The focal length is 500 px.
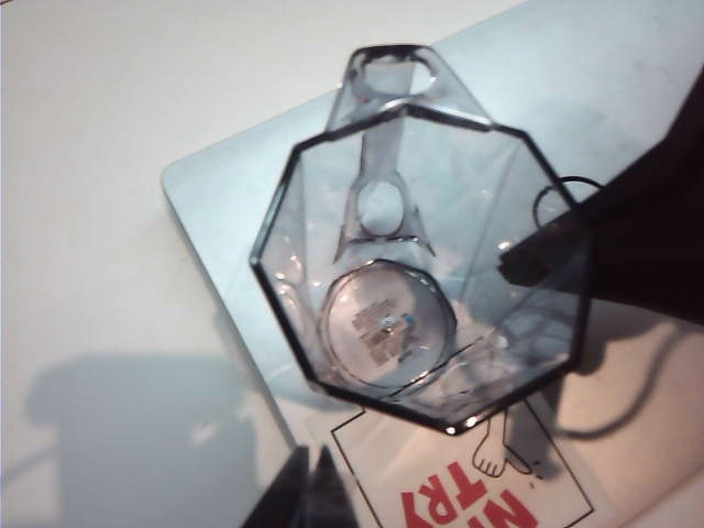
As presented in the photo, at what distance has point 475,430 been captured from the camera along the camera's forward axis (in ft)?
0.67

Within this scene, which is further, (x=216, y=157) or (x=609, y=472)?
(x=216, y=157)

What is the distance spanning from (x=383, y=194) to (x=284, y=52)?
11.5 cm

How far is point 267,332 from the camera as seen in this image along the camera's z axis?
211mm

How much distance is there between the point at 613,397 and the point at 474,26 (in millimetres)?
194

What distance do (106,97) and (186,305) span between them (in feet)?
0.40

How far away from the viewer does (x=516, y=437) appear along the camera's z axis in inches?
8.02

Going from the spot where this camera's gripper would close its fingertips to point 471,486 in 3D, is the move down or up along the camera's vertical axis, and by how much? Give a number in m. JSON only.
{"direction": "down", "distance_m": 0.049}

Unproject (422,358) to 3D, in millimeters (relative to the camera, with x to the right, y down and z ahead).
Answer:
(26, 39, 208)

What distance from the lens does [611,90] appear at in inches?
10.09

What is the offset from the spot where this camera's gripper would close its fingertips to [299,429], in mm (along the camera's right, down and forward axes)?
(-15, 28, 105)

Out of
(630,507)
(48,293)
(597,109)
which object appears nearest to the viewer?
(630,507)

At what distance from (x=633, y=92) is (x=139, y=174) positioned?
25.4 cm

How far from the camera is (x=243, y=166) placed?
0.23 metres

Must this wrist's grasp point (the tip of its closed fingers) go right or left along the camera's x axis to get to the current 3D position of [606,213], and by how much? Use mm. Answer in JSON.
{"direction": "right", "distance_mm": 83}

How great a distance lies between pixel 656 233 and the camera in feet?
0.44

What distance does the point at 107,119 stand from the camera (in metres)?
0.26

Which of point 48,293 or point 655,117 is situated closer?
point 48,293

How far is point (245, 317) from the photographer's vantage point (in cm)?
21.2

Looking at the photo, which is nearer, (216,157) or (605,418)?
(605,418)

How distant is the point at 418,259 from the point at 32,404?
0.18m

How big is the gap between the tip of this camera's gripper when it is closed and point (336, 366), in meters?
0.11

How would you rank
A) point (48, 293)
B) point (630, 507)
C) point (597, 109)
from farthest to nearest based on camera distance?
point (597, 109), point (48, 293), point (630, 507)

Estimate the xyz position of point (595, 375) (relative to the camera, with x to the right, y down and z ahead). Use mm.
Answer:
(100, 47, 213)

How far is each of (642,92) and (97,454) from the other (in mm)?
310

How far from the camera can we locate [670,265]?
0.15 m

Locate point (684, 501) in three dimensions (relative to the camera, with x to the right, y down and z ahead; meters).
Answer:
(0.142, 0.103, 0.218)
